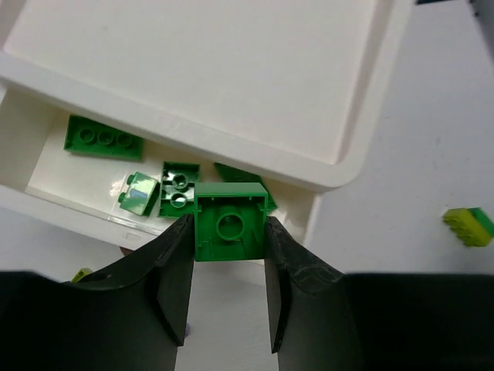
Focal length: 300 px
[request] Using clock directions with 12 straight ahead, is the green brick at pixel (140, 199) nearer 9 o'clock or 3 o'clock for someone in front of the camera facing it?
[reply] 3 o'clock
[request] Does a band rising from the image's bottom edge touch the green brick at pixel (140, 199) before it touches the dark green lego at pixel (88, 137)?
[reply] Yes
[request] Going by the picture, should the dark green lego at pixel (88, 137) be shifted left or right to make it more off-centre?
[reply] Left
